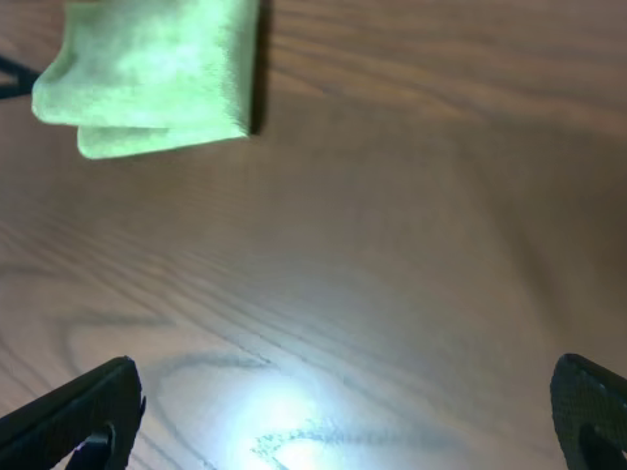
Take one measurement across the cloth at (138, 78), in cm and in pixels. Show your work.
Actual size ≈ 15.3 cm
Edge pixels: (39, 78), (251, 78)
Size in pixels = 251 - 39 = 212 px
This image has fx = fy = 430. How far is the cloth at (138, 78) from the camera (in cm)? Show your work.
Depth = focal length * actual size / size in pixels = 430 * 15.3 / 212 = 31.0 cm
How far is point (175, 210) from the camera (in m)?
0.309
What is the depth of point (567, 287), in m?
0.218
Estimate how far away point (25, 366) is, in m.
0.325
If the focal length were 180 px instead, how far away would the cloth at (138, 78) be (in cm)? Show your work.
Depth = focal length * actual size / size in pixels = 180 * 15.3 / 212 = 13.0 cm
